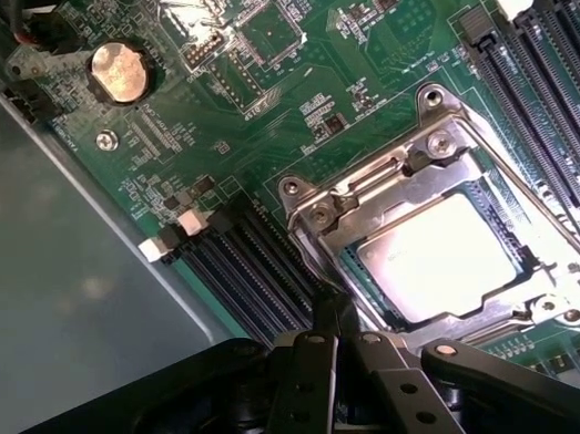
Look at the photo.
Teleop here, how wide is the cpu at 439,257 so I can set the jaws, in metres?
0.043m
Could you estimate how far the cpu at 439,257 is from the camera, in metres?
0.148m
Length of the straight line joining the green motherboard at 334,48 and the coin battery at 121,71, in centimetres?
7.1cm
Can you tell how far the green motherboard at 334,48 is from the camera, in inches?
5.4in
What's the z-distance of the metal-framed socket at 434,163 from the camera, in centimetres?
13.8cm
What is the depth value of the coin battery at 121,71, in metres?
0.146m
